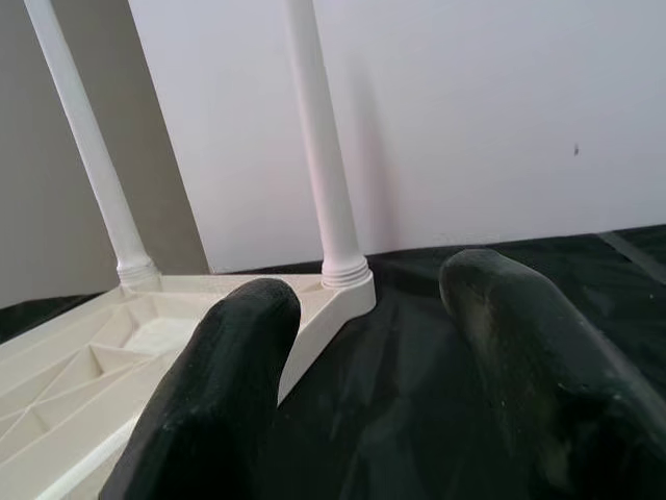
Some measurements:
Q1. Of the two, pixel 270,298 and pixel 535,329, which is closest to the camera? Return JSON.
A1. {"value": "pixel 535,329"}

Q2. How far away does pixel 355,282 sit from the point where this was shot (centimetres)? Return JSON.
A2. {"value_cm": 44}

Q3. How far away does pixel 390,453 sit from the point where this was shot (centimetres)? Return JSON.
A3. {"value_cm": 25}

Q4. How far is pixel 233,330 from where the picture was taken (centimetres)? Return JSON.
A4. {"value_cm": 7}

